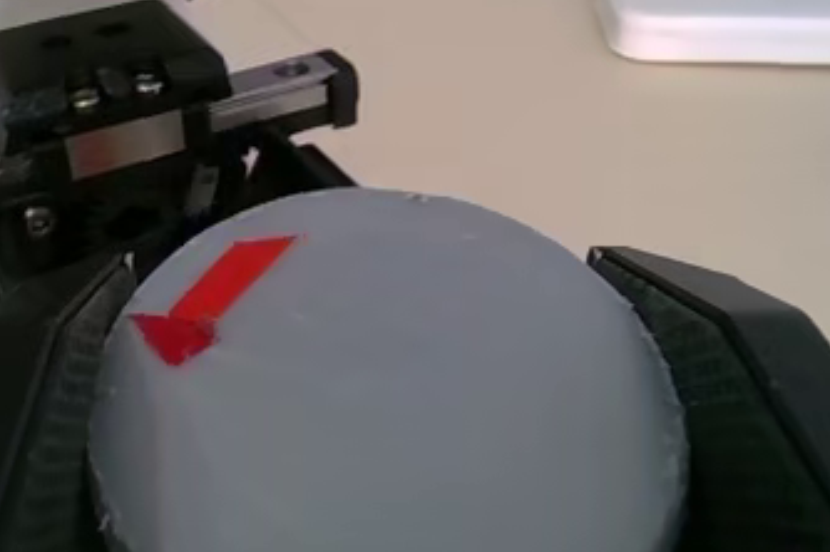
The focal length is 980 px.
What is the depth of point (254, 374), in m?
0.078
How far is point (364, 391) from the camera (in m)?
0.077
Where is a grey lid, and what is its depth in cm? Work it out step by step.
Pixel: (411, 468)
Edges: (93, 441), (682, 441)
Size in the image = 682 - 93 = 589 px
Actual size ≈ 4.5 cm
Distance from the camera = focal length · actual size / size in the image = 980 · 4.5 / 589 = 7.5 cm
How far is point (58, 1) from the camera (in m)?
0.159
